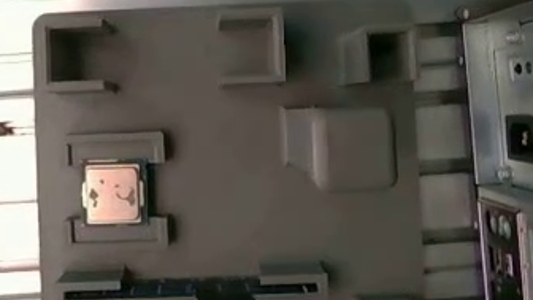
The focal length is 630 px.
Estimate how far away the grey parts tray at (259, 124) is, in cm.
36.1
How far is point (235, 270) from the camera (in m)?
0.357
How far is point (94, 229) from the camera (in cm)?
34.9
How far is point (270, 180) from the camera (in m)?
0.358
